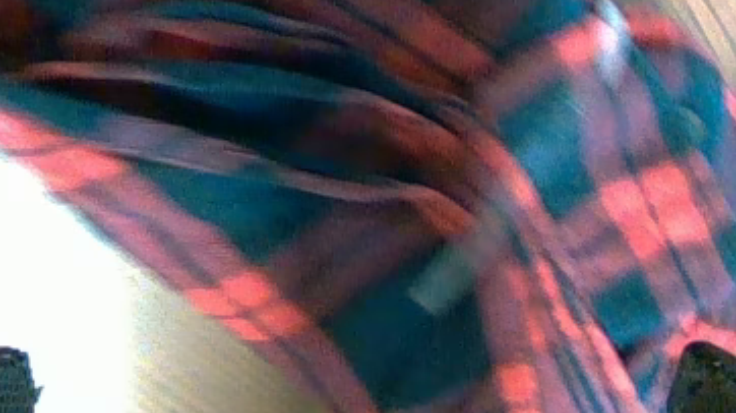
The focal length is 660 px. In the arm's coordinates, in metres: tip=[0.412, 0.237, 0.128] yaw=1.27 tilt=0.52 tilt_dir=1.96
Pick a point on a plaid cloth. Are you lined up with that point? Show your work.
Plaid cloth: pixel (267, 23)
Spot straight below the gripper: (185, 215)
Offset right in the picture ≈ 0.023 m
Offset up in the picture ≈ 0.055 m
Picture right, in the arm's axes = (cos(yaw), sin(yaw)) = (cos(1.27), sin(1.27)) = (0.296, 0.955)
Picture up, in the arm's axes = (-sin(yaw), cos(yaw)) = (-0.955, 0.296)
Move = offset right × picture right + offset up × picture up = 0.023 × (0.296, 0.955) + 0.055 × (-0.955, 0.296) = (-0.046, 0.038) m
New position = tip + move = (0.412, 0.237) + (-0.046, 0.038) = (0.366, 0.275) m
Distance to move = √((-0.046)² + 0.038²) = 0.060 m
Lined up (within 0.02 m)? 0.060 ≥ 0.02, so no
